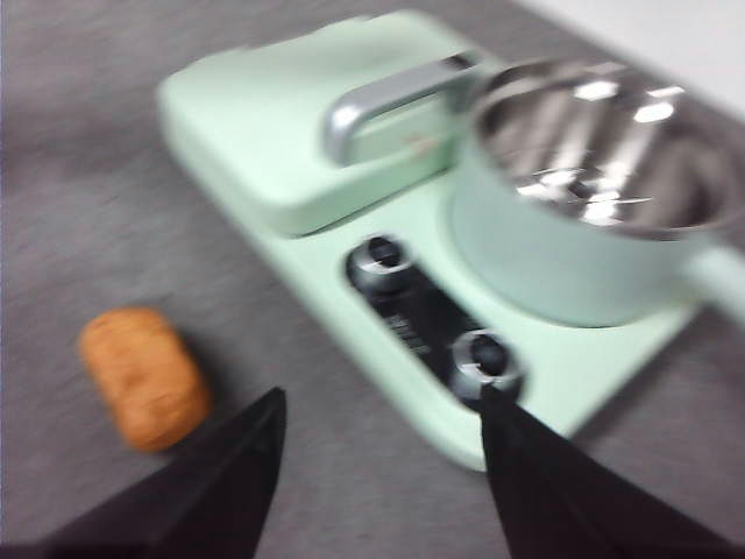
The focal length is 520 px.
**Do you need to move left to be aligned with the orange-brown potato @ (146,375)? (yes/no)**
yes

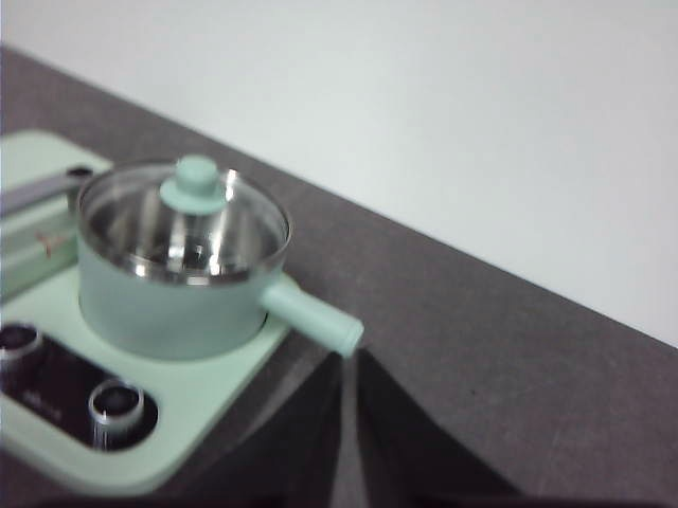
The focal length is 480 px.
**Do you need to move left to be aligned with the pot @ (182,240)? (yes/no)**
yes

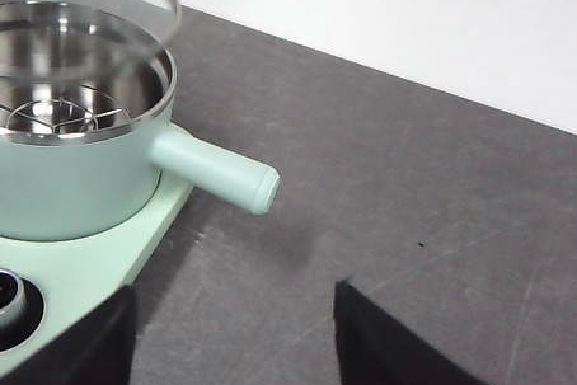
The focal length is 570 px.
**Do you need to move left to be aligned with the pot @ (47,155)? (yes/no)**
yes

